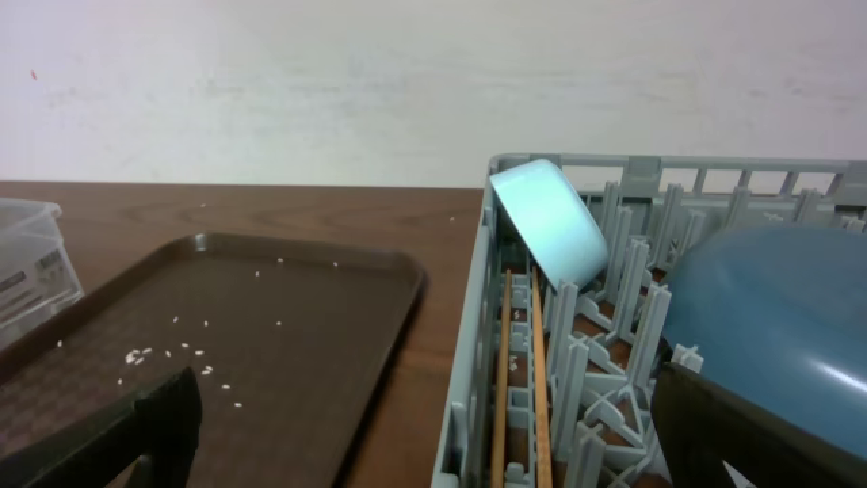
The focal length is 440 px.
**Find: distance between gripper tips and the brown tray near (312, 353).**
275 millimetres

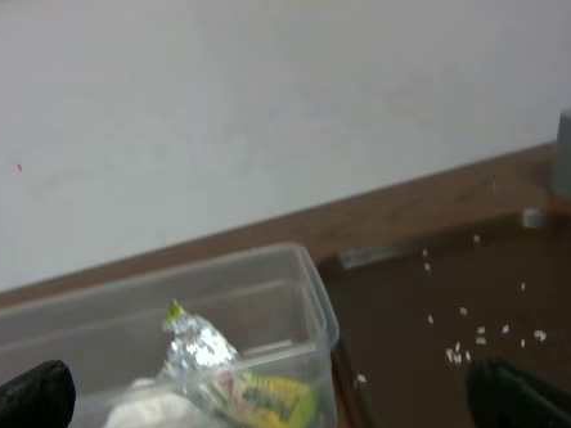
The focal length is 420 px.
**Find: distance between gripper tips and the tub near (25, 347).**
350 millimetres

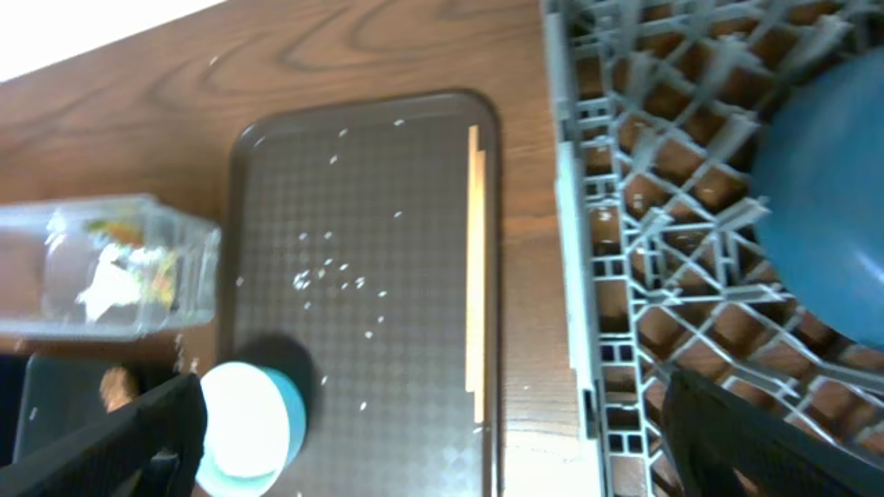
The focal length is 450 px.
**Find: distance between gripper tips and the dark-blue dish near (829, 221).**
271 millimetres

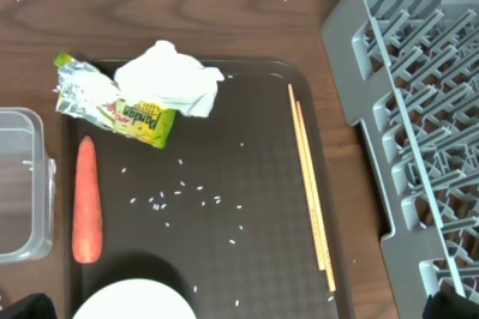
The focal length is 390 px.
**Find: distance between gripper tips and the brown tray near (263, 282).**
351 millimetres

